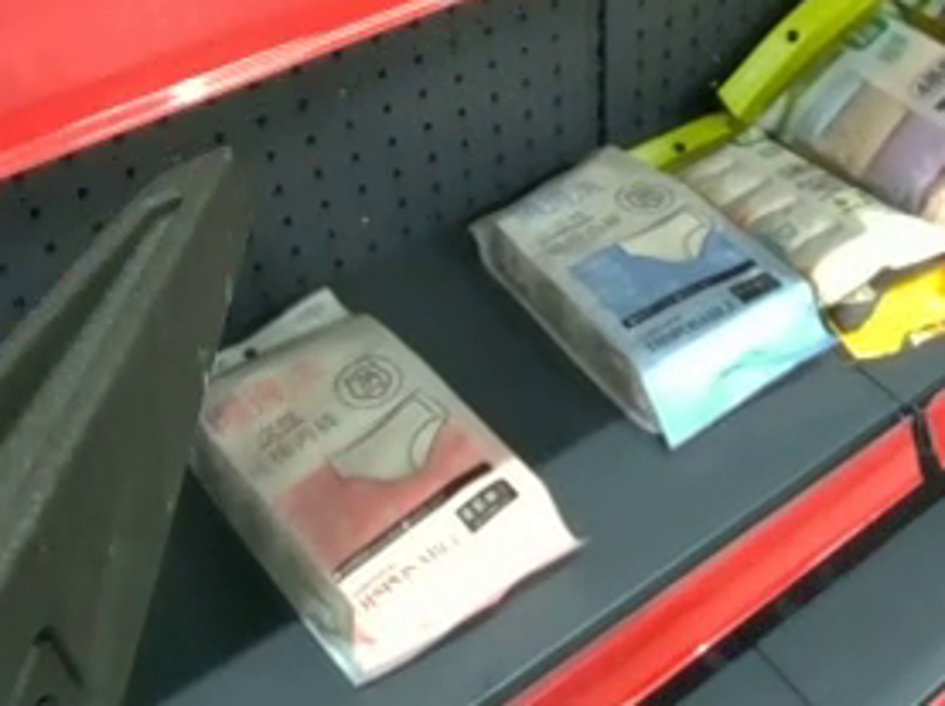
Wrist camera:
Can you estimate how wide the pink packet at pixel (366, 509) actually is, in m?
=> about 0.130 m
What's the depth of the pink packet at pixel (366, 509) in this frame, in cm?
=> about 56.6 cm
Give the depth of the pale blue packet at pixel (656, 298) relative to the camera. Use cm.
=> about 65.2 cm
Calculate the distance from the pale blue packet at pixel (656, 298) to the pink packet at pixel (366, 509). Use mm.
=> about 201 mm
